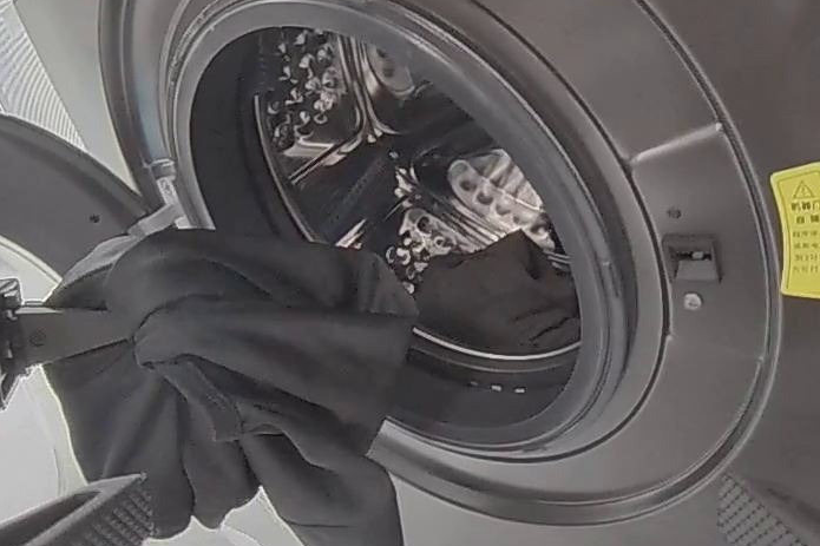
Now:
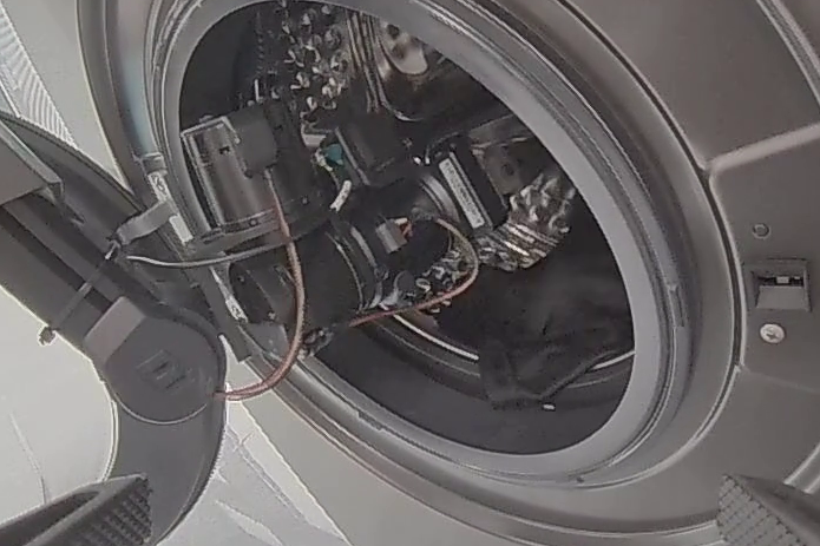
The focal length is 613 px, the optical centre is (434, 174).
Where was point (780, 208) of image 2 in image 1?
[688, 194]
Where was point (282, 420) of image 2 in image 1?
hidden
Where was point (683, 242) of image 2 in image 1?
[616, 227]
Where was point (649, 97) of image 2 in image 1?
[580, 106]
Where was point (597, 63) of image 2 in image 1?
[539, 79]
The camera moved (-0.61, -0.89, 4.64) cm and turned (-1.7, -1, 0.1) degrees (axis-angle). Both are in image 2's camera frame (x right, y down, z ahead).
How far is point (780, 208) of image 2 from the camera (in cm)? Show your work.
Same point in image 1: (688, 194)
Lens distortion: too large to triangulate
Depth by eye ≈ 16.8 cm
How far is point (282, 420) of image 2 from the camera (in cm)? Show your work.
Same point in image 1: hidden, so can't triangulate
Depth by eye ≈ 51.2 cm
